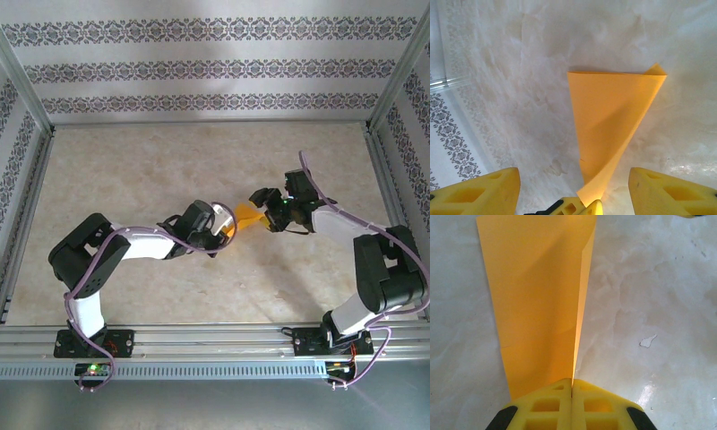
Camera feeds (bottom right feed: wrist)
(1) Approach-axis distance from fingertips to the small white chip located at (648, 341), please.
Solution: Along the tool axis, the small white chip located at (648, 341) sits beyond the tool tip by 4.1 cm.
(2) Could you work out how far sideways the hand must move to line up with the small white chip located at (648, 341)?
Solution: The arm's lateral step to align the jaws with the small white chip located at (648, 341) is 5.6 cm to the right.
